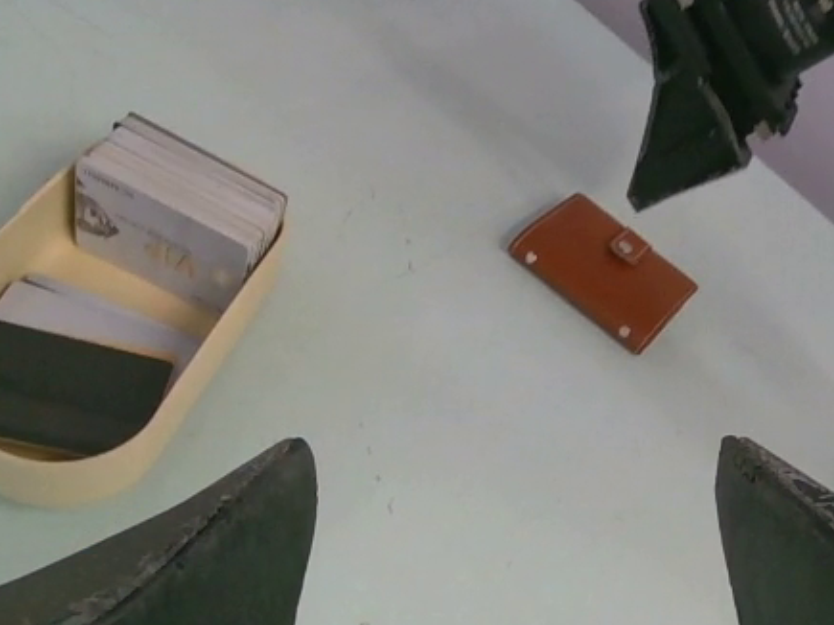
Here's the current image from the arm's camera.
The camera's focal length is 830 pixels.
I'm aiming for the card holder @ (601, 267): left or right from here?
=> right
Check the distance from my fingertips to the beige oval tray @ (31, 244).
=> around 32.2 centimetres
